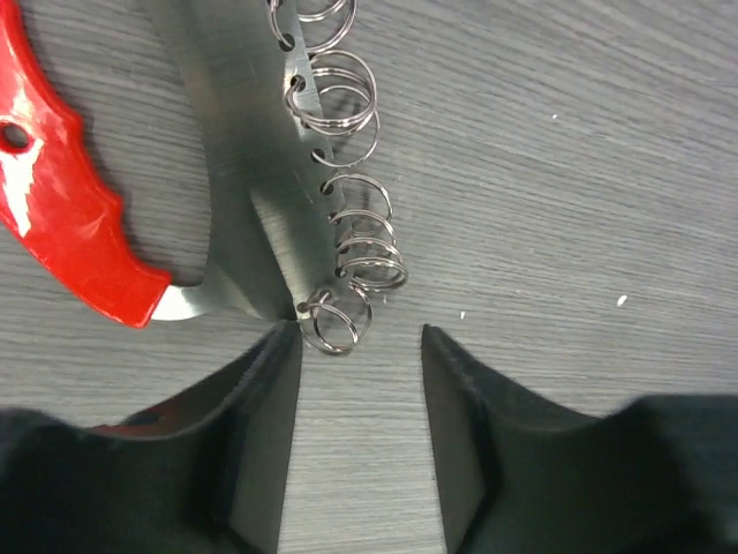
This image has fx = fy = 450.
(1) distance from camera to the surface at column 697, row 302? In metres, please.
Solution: Close to 0.218 metres.
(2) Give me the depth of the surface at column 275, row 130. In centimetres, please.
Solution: 12.9 centimetres, roughly.
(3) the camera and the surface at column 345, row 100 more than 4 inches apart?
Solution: yes
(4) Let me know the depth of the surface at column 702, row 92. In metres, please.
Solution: The surface at column 702, row 92 sits about 0.166 metres away.
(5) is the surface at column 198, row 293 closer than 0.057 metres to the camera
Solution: no
